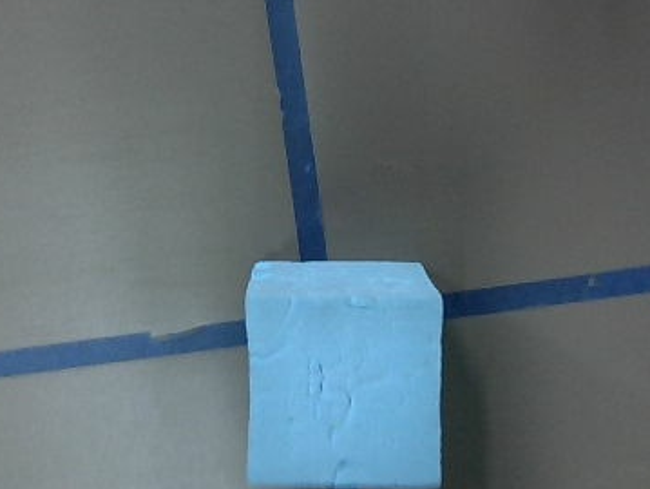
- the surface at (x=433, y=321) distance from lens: 25 centimetres
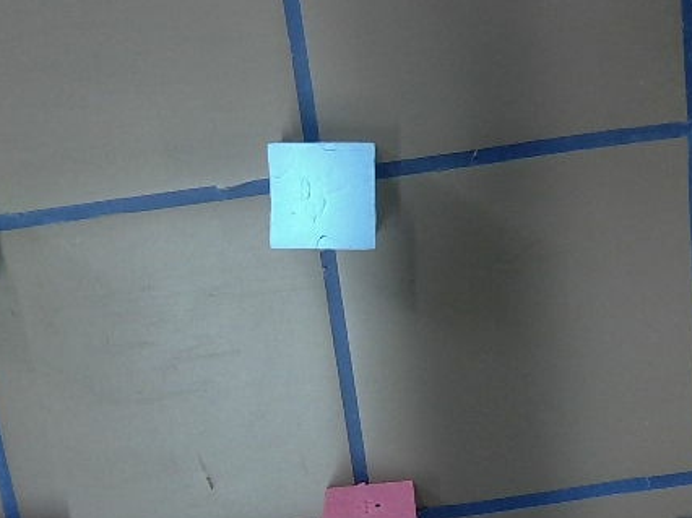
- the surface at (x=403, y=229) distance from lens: 48 centimetres
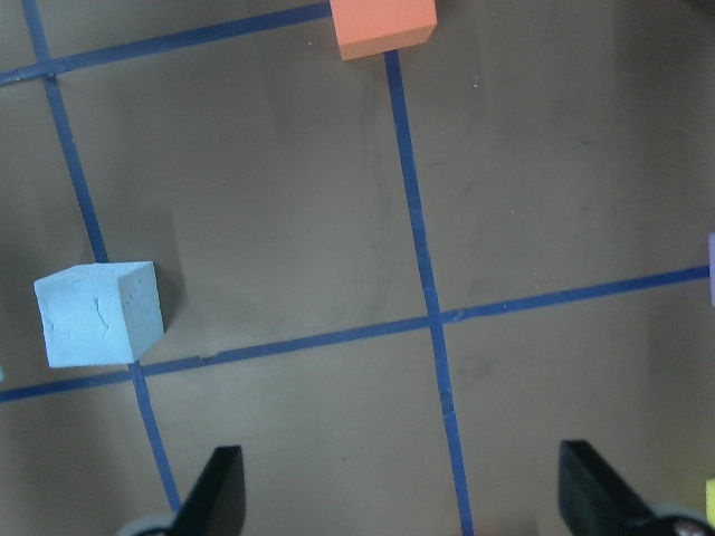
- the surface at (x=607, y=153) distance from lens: 37 centimetres
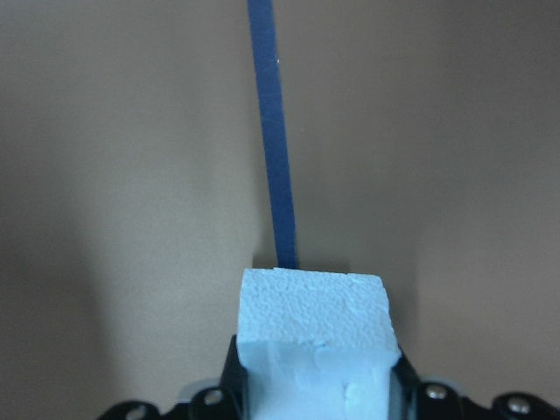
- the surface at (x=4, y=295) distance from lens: 19 centimetres
